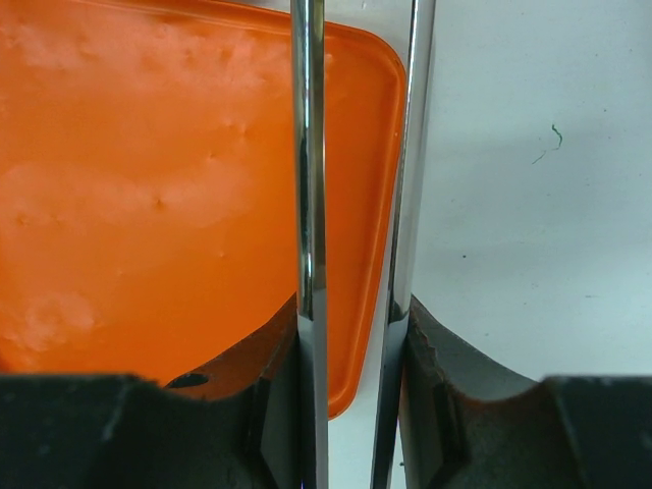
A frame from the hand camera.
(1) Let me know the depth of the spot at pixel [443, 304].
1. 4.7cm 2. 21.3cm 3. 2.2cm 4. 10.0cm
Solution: 2. 21.3cm
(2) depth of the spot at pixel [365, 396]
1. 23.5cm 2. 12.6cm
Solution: 1. 23.5cm
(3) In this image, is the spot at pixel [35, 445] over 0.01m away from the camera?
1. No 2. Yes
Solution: 2. Yes
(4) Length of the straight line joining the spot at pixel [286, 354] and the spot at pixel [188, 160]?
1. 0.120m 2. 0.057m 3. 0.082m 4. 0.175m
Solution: 1. 0.120m
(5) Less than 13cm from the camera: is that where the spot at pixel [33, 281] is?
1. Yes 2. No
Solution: 2. No
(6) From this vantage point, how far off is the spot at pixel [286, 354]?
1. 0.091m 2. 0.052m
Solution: 1. 0.091m
